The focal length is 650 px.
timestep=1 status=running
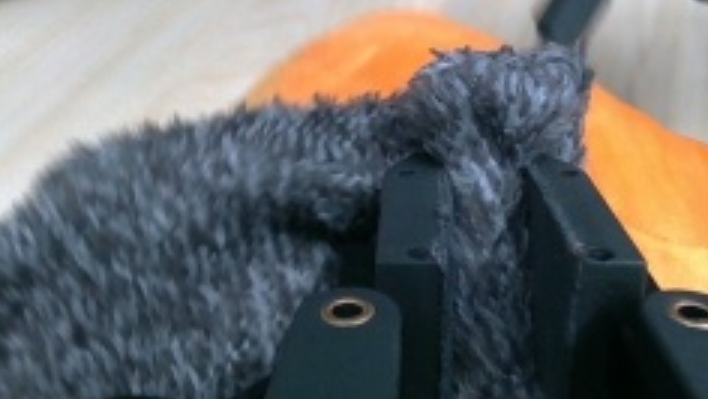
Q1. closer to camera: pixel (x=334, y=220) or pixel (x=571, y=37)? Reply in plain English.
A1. Weighing pixel (x=334, y=220) against pixel (x=571, y=37) for camera distance, the nearer is pixel (x=334, y=220).

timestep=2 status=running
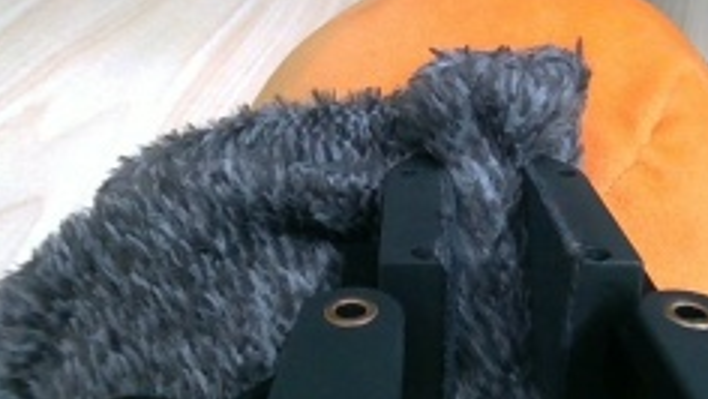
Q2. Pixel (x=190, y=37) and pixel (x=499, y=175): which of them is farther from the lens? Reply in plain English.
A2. Of pixel (x=190, y=37) and pixel (x=499, y=175), the more distant from the viewpoint is pixel (x=190, y=37).

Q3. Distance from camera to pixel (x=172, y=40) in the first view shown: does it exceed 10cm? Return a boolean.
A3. true

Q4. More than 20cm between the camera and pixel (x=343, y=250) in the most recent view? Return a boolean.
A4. false

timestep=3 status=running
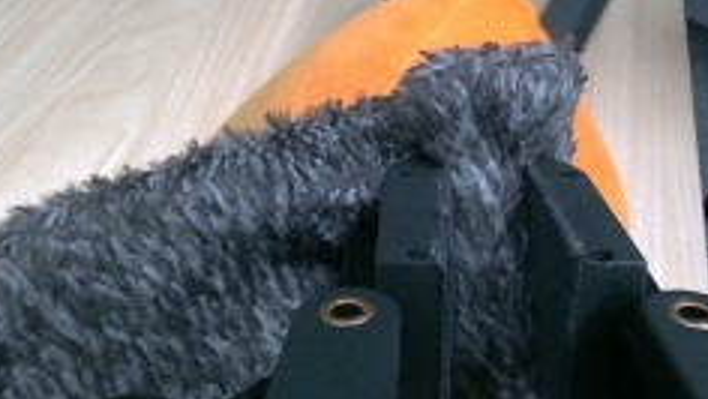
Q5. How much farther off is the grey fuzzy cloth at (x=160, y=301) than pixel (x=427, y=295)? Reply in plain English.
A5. In this image, the grey fuzzy cloth at (x=160, y=301) is behind pixel (x=427, y=295) by roughly 2cm.

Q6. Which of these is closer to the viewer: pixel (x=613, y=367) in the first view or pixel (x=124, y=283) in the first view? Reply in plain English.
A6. From the camera's viewpoint, the closer of pixel (x=613, y=367) in the first view and pixel (x=124, y=283) in the first view is pixel (x=613, y=367) in the first view.

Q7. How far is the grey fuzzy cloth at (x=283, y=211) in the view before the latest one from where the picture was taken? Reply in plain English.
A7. The camera is separated from the grey fuzzy cloth at (x=283, y=211) in the view before the latest one by 10cm.

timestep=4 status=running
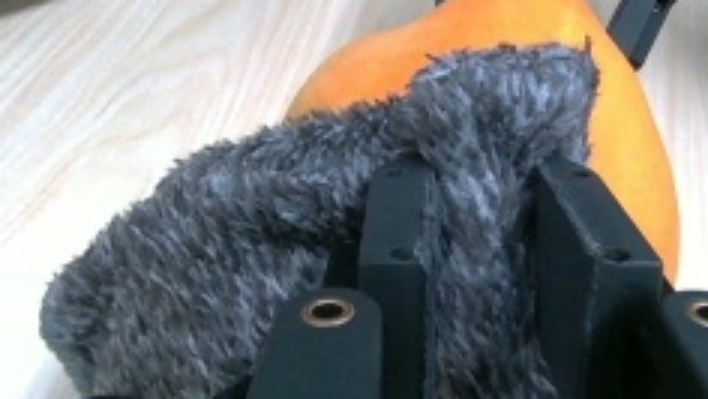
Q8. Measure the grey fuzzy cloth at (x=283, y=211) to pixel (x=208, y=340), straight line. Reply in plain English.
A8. The real-world distance between the grey fuzzy cloth at (x=283, y=211) and pixel (x=208, y=340) is approximately 2cm.

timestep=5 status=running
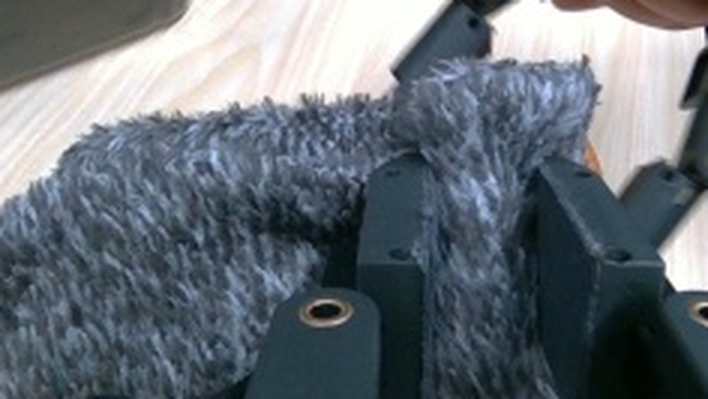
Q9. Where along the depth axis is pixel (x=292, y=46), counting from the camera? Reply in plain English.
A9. The estimated depth of pixel (x=292, y=46) from the camera is 31cm.

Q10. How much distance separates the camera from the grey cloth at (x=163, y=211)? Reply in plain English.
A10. The distance from the camera to the grey cloth at (x=163, y=211) is 11cm.

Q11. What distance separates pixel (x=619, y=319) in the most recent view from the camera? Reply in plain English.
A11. From the lens, pixel (x=619, y=319) in the most recent view is about 8cm away.

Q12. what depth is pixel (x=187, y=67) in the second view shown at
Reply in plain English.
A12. By my estimate, pixel (x=187, y=67) in the second view shown is 24cm from the camera.

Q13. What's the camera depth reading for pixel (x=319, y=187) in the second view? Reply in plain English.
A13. Pixel (x=319, y=187) in the second view sits 10cm from the camera.

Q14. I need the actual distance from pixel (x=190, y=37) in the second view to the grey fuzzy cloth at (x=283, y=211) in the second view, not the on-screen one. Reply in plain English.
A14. Straight-line distance, pixel (x=190, y=37) in the second view to the grey fuzzy cloth at (x=283, y=211) in the second view: 17cm.

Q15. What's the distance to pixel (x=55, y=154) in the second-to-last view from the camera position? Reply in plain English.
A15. In camera coordinates, pixel (x=55, y=154) in the second-to-last view has a depth of 24cm.

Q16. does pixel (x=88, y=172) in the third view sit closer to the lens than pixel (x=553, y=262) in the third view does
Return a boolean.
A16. false

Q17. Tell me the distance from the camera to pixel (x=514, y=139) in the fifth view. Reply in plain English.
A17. The range from the camera to pixel (x=514, y=139) in the fifth view is 10cm.

